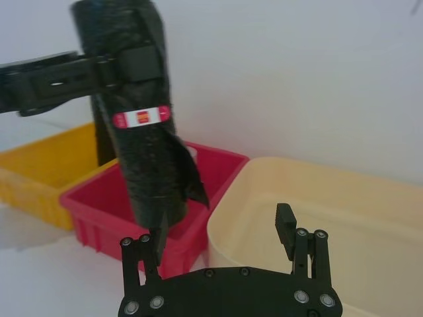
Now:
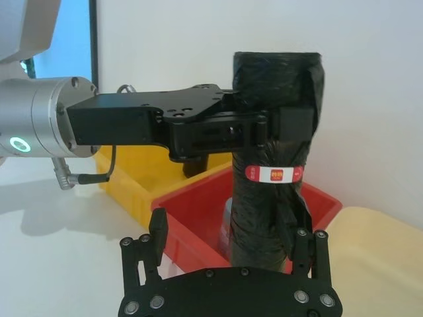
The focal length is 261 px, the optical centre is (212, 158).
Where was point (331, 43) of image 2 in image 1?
[209, 15]
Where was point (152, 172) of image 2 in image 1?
[64, 174]
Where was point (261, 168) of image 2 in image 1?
[126, 114]
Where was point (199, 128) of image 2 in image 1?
[43, 81]
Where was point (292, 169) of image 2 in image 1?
[156, 109]
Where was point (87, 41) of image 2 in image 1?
out of view
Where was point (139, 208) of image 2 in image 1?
[51, 209]
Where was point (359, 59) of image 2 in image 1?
[235, 26]
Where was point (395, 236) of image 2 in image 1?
[295, 174]
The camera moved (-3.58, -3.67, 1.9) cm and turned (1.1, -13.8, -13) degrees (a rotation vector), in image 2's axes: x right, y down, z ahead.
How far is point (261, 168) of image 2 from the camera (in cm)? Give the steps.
Same point in image 1: (126, 114)
Lens distortion: small
Without the rotation = (126, 114) rotated by (-1.1, 13.8, 13) degrees = (202, 110)
Parallax in x = 202 - 261 = -59 px
Pixels from centre = 202 - 212 = -10 px
Depth = (focal length × move right - pixels from centre × move ahead) / parallax = (261 × (-3.58) - (-10) × 1.9) / (-59) = (-934.38 - (-19)) / (-59) = -915.38 / (-59) = 15.5 cm
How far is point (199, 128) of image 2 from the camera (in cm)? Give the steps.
Same point in image 1: (43, 81)
Lens distortion: small
Without the rotation = (43, 81) rotated by (-1.1, 13.8, 13) degrees = (140, 69)
Parallax in x = 140 - 199 = -59 px
Pixels from centre = 140 - 212 = -72 px
Depth = (focal length × move right - pixels from centre × move ahead) / parallax = (261 × (-3.58) - (-72) × 1.9) / (-59) = (-934.38 - (-136.8)) / (-59) = -797.58 / (-59) = 13.5 cm
